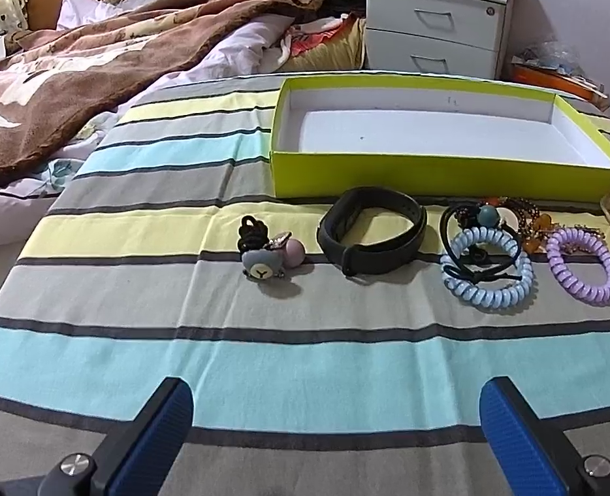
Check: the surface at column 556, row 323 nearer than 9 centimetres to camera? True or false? false
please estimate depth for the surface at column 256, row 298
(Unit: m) 0.200 metres
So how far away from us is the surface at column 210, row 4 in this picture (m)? 0.987 metres
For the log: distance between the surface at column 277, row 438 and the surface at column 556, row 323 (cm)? 14.9 centimetres
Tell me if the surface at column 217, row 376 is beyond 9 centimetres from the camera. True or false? true
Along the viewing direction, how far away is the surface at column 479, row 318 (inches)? 7.2 inches
